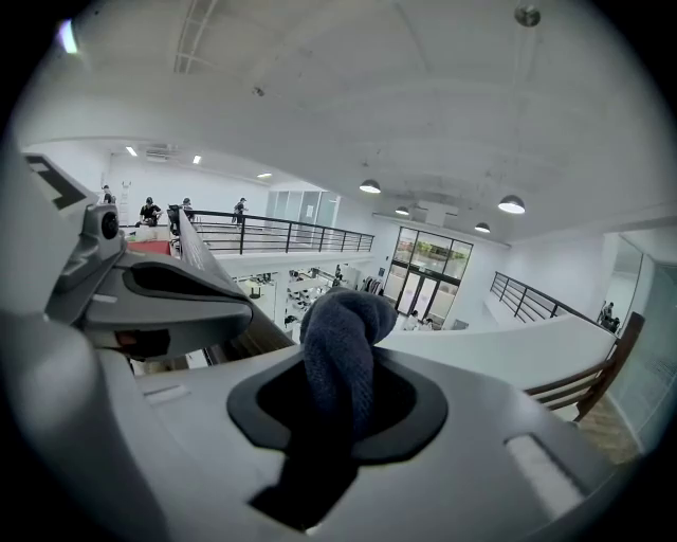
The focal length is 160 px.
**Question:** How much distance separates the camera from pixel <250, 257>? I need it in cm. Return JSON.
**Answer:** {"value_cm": 306.0}

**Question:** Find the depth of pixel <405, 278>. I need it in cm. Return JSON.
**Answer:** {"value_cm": 743.6}

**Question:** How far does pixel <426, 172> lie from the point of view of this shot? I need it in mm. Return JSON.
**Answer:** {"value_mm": 3827}

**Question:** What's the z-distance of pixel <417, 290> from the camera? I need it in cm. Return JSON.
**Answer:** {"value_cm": 715.2}

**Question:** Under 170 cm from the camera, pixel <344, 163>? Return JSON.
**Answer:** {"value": false}

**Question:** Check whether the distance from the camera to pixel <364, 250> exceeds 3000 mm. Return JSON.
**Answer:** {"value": true}

